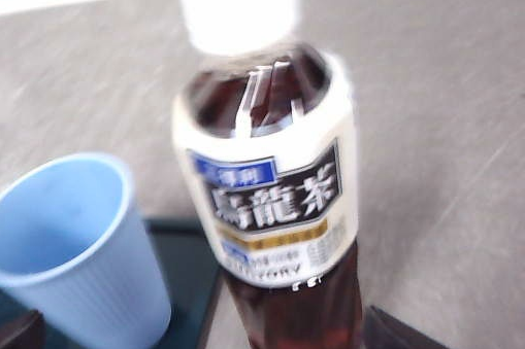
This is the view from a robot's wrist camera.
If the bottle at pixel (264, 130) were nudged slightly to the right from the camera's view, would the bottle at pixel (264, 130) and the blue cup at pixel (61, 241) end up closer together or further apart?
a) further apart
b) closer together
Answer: a)
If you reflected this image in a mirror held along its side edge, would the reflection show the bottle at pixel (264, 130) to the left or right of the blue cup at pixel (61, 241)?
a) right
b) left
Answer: b)
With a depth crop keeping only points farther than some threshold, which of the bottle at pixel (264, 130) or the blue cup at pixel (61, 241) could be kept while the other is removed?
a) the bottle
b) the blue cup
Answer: b)
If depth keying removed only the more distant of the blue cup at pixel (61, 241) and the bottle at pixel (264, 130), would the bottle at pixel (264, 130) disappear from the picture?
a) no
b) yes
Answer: a)
